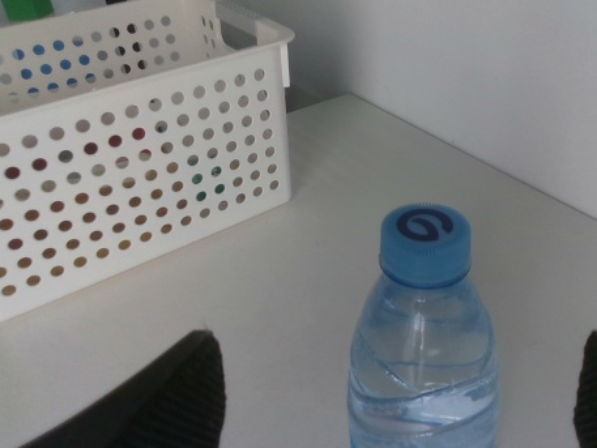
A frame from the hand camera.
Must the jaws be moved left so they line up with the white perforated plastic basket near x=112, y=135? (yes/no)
Yes

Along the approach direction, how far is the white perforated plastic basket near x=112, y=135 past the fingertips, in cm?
27.7 centimeters

